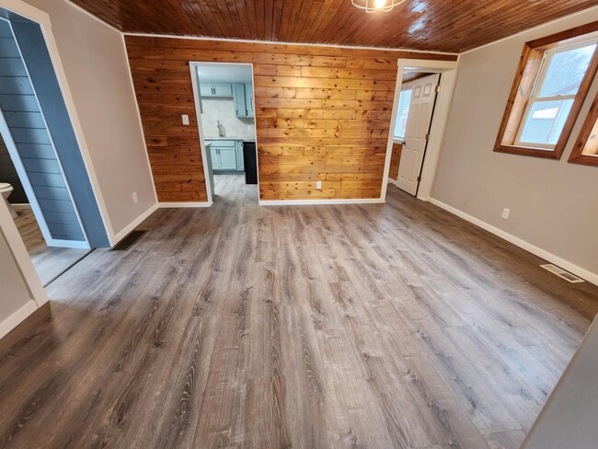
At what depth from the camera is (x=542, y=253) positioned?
263 centimetres

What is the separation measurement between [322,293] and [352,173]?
8.72 feet

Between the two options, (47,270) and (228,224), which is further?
(228,224)

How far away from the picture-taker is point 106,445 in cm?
105

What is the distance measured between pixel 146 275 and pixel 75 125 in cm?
153

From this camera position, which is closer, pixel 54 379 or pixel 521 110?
pixel 54 379

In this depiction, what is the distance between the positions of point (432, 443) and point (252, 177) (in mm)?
4989

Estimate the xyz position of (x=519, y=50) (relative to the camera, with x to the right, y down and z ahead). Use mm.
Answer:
(2501, -1979, 2799)

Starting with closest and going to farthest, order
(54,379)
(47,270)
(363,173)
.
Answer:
(54,379), (47,270), (363,173)

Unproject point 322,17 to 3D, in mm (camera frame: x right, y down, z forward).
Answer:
(243, -2136, 2551)

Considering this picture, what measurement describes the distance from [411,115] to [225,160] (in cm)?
429

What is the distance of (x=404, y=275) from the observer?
2.32 m

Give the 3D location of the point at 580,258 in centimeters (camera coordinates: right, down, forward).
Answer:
(264, 32, 232)

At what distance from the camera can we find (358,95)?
375 centimetres

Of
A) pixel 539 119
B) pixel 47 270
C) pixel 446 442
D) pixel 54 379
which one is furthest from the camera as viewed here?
pixel 539 119

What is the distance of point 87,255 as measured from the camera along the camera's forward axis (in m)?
2.54

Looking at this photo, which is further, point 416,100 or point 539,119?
point 416,100

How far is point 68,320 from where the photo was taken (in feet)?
5.61

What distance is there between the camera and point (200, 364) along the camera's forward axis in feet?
4.69

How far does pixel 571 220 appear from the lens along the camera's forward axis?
2.37 meters

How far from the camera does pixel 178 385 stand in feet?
4.30

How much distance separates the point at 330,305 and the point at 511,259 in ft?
6.99

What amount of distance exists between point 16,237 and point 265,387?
1.91 metres
